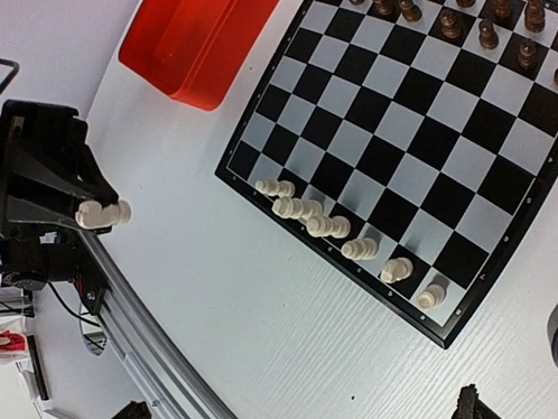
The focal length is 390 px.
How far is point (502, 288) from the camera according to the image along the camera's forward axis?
0.810 ft

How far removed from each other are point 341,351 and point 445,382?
0.315 feet

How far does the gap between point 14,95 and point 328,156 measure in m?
0.548

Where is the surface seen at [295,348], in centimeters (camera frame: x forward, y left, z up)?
(34.8, -1.5, -13.2)

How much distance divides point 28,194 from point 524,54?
34.4cm

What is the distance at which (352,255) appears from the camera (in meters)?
0.265

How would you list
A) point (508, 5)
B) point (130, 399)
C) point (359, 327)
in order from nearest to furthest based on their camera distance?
point (508, 5) → point (359, 327) → point (130, 399)

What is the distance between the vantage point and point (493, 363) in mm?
244

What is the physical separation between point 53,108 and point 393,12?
0.927 feet

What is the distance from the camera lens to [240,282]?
0.392 m

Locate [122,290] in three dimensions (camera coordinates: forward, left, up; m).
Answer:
(0.510, 0.223, -0.113)

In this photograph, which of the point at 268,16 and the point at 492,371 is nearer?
the point at 492,371

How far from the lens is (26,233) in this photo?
245 mm

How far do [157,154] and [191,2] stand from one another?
220mm

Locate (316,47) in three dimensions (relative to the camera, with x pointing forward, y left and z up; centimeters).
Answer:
(33.9, -3.3, 15.2)

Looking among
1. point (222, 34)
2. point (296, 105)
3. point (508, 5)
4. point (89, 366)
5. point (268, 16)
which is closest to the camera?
point (508, 5)

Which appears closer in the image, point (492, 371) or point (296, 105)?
point (492, 371)

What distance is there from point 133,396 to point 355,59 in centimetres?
51.5

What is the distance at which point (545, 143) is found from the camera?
0.731 feet

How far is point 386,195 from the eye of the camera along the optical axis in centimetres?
29.2

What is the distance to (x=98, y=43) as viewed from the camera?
0.585m

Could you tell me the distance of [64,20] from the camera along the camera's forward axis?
520mm
